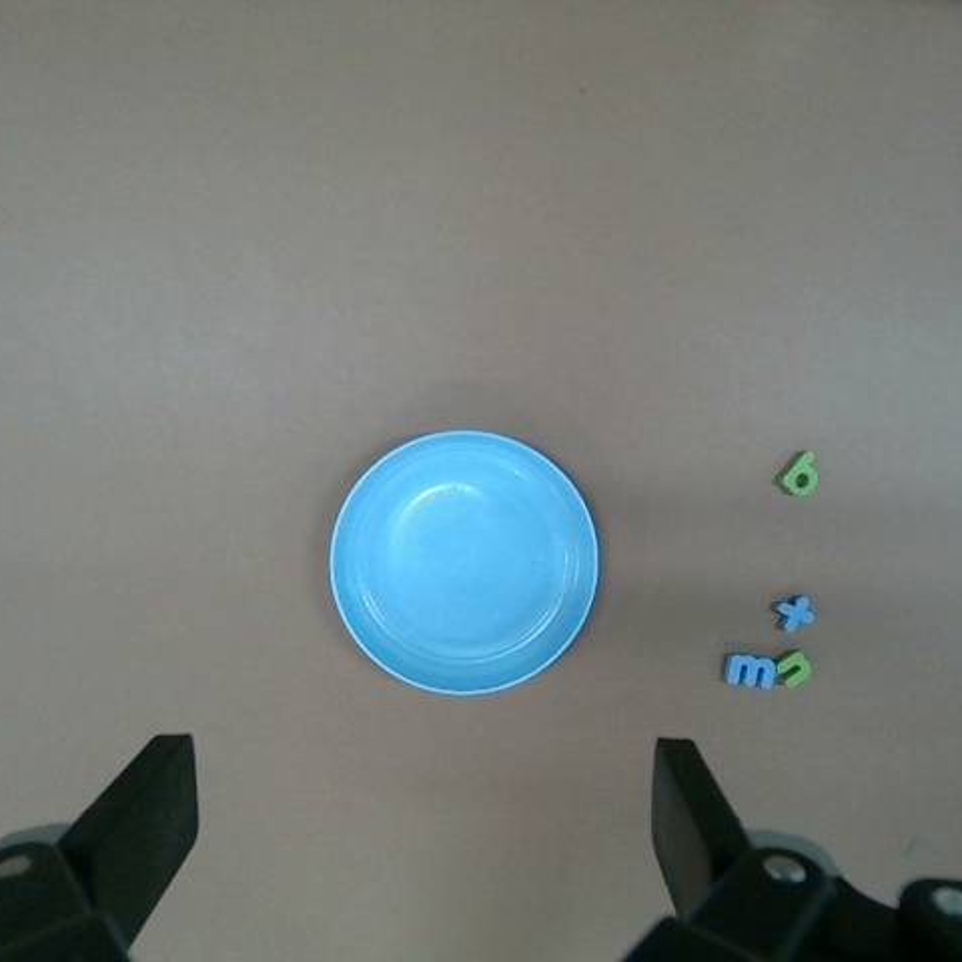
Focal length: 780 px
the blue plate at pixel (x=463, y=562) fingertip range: 43.3 centimeters
